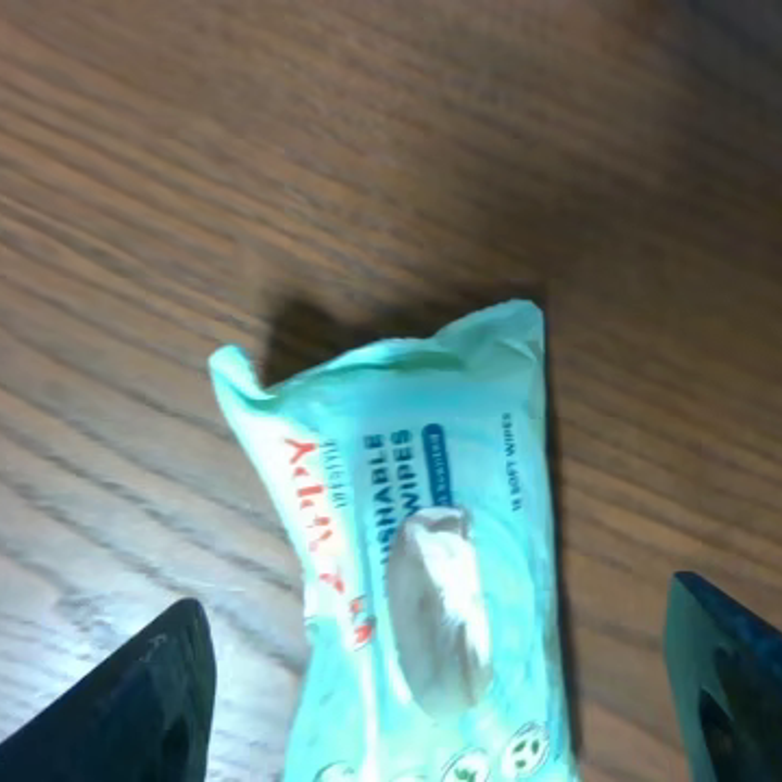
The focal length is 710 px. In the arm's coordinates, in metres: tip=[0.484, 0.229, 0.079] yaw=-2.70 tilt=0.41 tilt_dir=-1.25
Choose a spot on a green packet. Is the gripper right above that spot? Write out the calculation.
Green packet: pixel (392, 442)
Going straight down, the gripper lands at: (405, 557)
Offset right in the image ≈ -0.004 m
Offset up in the image ≈ 0.023 m
Image right, in the arm's axes = (cos(yaw), sin(yaw)) = (cos(-2.70), sin(-2.70)) = (-0.904, -0.427)
Image up, in the arm's axes = (-sin(yaw), cos(yaw)) = (0.427, -0.904)
Move = offset right × image right + offset up × image up = -0.004 × (-0.904, -0.427) + 0.023 × (0.427, -0.904) = (0.013, -0.019) m
New position = tip + move = (0.484, 0.229) + (0.013, -0.019) = (0.497, 0.210) m
Distance to move = √(0.013² + (-0.019)²) = 0.023 m
Lined up (within 0.02 m)? 0.023 ≥ 0.02, so no
